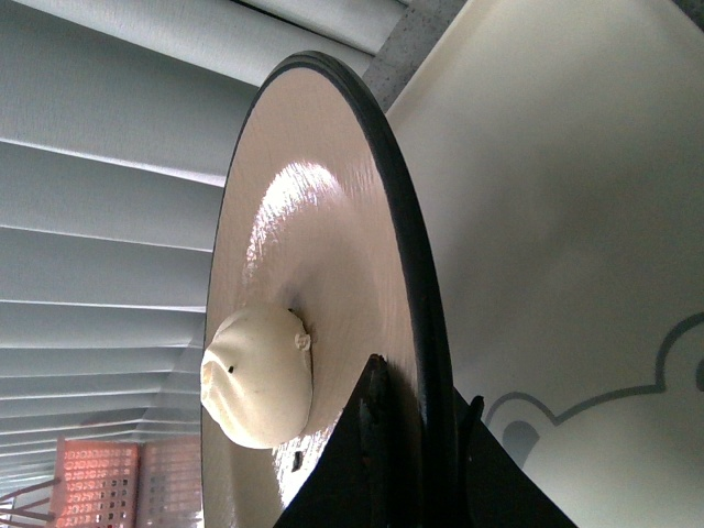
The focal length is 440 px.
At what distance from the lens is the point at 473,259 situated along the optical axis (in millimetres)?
174

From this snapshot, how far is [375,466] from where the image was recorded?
65mm

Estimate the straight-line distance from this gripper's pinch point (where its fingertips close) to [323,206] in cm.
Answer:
6.9

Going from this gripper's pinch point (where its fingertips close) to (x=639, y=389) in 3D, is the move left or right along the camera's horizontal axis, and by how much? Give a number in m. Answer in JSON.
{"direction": "right", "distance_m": 0.068}

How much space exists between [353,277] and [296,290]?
5.1 cm

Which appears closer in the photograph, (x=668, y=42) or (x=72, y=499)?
(x=668, y=42)

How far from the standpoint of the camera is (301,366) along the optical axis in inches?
6.15

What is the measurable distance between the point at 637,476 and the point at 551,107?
0.116m

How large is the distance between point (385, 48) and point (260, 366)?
210 mm

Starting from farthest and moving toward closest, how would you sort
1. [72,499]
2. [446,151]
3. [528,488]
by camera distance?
1. [72,499]
2. [446,151]
3. [528,488]

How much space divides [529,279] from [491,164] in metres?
0.050

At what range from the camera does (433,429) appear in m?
0.066

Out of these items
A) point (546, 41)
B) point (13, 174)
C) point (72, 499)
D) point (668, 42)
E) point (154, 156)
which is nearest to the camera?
point (668, 42)

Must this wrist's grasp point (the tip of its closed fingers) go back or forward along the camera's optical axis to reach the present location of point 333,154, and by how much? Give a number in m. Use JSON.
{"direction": "forward", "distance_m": 0.027}

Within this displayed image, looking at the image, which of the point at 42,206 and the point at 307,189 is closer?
the point at 307,189

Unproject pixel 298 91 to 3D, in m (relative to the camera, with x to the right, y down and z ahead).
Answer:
(-0.016, -0.054, 0.133)

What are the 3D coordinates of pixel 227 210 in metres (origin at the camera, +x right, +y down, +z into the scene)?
(-0.065, -0.031, 0.228)

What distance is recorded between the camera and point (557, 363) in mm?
137

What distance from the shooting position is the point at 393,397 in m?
0.081

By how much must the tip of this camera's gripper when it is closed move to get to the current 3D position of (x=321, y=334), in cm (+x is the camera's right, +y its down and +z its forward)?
(-1.9, 0.1, 5.6)

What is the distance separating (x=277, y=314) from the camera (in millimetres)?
165

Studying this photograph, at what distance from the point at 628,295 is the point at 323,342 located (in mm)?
95

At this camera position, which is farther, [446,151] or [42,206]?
[42,206]

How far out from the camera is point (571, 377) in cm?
13.2

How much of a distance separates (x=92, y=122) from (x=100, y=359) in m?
0.543

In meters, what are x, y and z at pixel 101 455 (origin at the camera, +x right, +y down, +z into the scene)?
(-0.564, 0.420, 0.976)

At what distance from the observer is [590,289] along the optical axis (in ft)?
0.429
